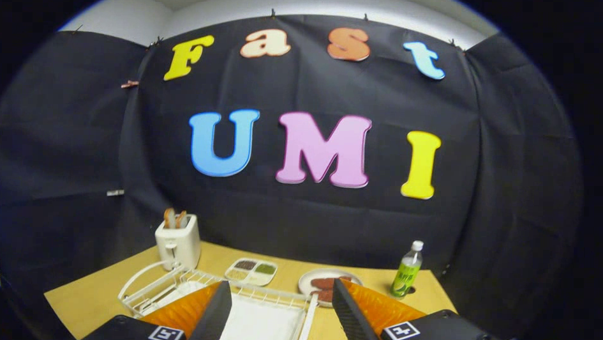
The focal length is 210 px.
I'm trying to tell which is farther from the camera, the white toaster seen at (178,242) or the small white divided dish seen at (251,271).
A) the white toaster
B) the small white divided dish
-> B
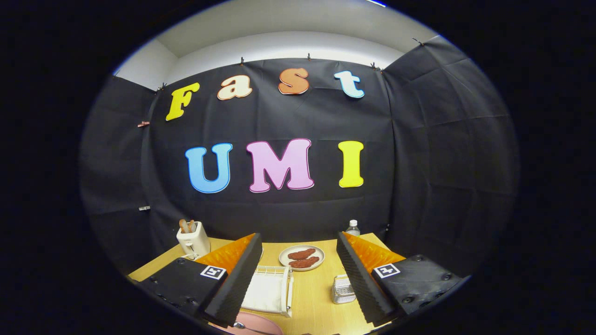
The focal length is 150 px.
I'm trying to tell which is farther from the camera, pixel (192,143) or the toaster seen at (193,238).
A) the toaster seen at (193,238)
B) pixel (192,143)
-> B
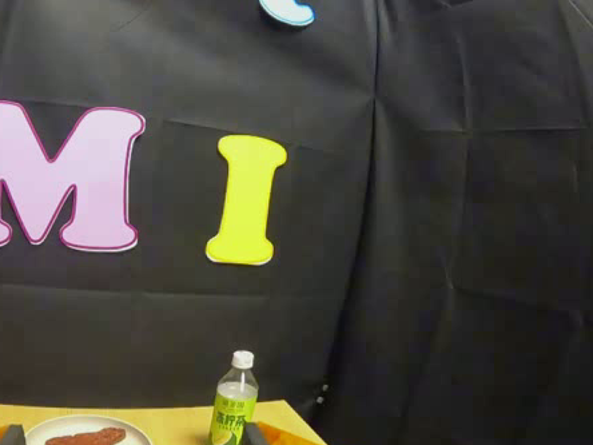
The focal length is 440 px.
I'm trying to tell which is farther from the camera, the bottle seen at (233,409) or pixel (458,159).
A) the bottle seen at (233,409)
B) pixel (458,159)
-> B
